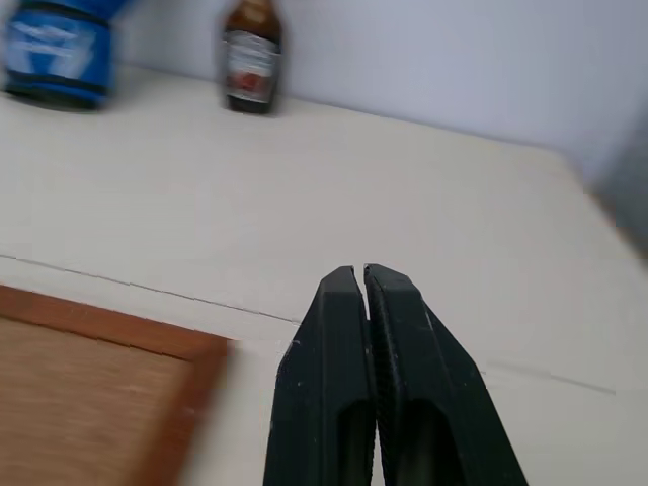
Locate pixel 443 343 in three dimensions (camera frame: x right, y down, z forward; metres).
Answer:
(0.022, 0.017, 0.068)

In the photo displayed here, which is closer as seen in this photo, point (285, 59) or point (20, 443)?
point (20, 443)

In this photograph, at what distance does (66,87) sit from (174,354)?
0.364m

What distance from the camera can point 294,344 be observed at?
6.9 cm

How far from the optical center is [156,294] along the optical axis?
0.775 ft

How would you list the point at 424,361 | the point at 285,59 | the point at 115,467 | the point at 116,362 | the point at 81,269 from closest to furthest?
the point at 424,361
the point at 115,467
the point at 116,362
the point at 81,269
the point at 285,59

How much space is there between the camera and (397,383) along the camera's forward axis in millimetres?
62

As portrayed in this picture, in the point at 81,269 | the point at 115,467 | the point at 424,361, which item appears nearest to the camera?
the point at 424,361

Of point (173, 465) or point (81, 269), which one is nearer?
point (173, 465)

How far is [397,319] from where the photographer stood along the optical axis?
0.071 m

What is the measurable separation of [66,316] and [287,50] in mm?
429

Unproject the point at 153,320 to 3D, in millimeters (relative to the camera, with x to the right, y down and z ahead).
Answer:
(-89, 43, 219)

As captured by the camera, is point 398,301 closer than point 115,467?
Yes

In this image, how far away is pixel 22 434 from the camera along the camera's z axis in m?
0.158

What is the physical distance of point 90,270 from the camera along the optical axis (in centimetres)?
24.4

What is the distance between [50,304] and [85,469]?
0.315ft

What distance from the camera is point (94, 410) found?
169 millimetres

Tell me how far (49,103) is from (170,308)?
0.343 m

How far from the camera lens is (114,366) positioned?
0.613ft

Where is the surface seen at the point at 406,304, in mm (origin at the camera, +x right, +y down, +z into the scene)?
(17, 11, 74)

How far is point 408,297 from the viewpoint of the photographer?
0.248 feet

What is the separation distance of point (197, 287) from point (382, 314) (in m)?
0.192

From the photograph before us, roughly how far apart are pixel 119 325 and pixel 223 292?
0.061 metres
